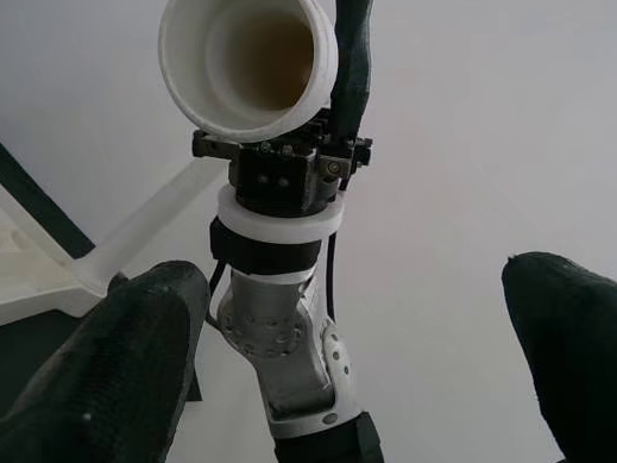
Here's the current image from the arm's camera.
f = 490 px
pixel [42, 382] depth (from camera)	6 cm
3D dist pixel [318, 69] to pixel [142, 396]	11 cm
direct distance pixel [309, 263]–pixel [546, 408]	15 cm
